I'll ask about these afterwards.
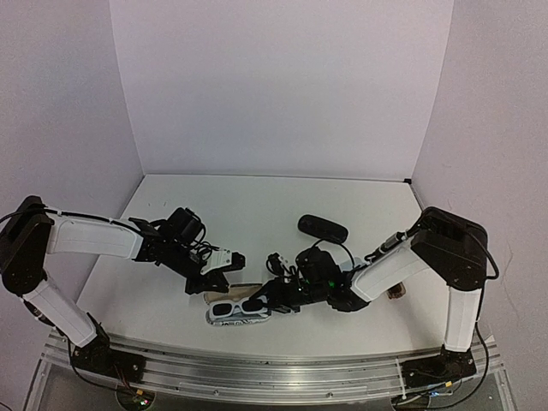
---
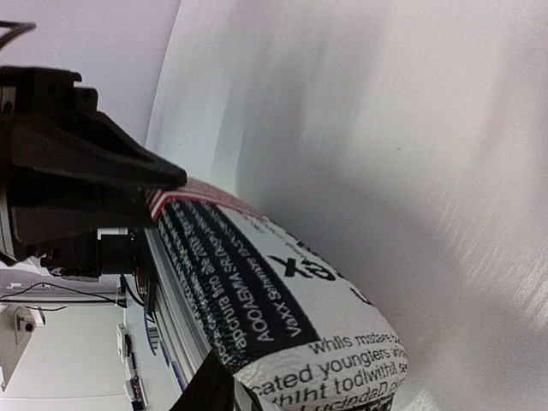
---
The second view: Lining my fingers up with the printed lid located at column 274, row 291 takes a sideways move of 0.2cm to the right.
